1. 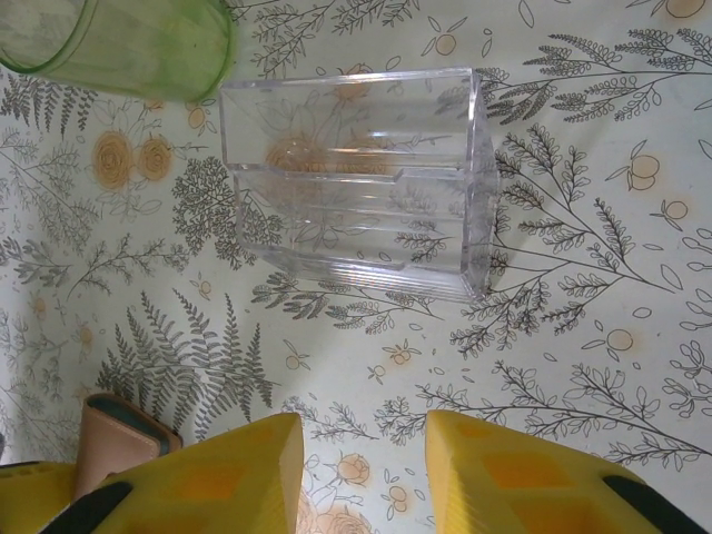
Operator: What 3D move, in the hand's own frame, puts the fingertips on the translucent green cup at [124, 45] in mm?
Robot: Head 101 mm left, 80 mm up and 138 mm forward.
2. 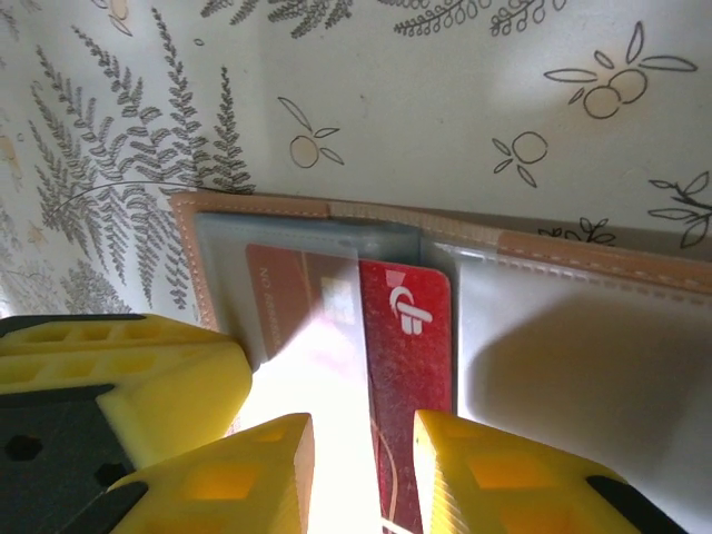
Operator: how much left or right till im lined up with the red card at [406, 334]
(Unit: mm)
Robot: For the red card at [406, 334]: 9 mm right.
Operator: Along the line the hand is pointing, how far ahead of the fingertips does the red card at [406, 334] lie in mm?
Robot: That'd be 7 mm.
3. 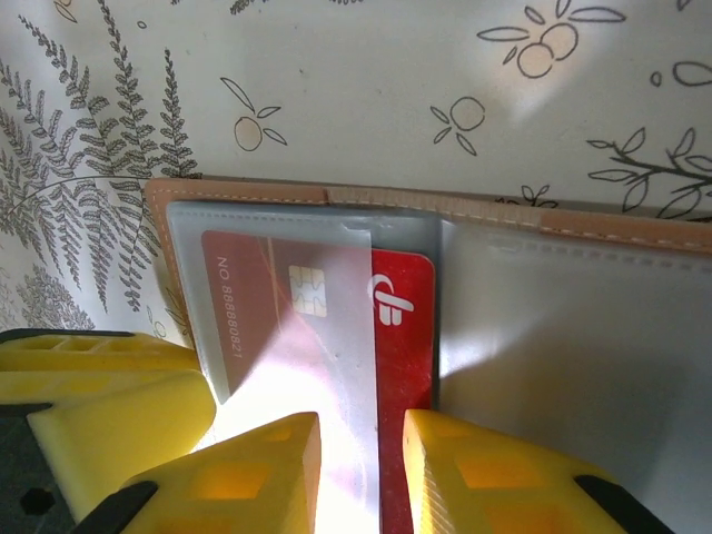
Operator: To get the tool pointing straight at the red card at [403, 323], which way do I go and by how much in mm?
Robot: Translate 8 mm right and 24 mm up.
